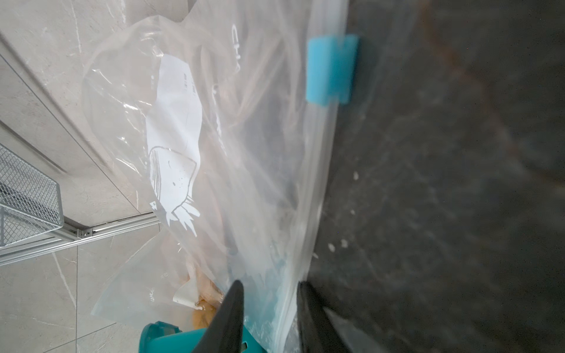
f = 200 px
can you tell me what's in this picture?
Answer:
a close-up of a clear plastic zip bag with a white printed design and a blue slider, next to a dark marbled surface, with a teal object and dark gripper tips at the bottom.
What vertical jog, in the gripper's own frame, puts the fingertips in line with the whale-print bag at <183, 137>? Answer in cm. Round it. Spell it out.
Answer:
Four centimetres up.
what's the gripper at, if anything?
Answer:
the edge of a clear plastic bag
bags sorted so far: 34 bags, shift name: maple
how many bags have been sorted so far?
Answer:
34 bags have been sorted so far.
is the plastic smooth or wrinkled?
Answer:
it's wrinkled, with creases running through it.
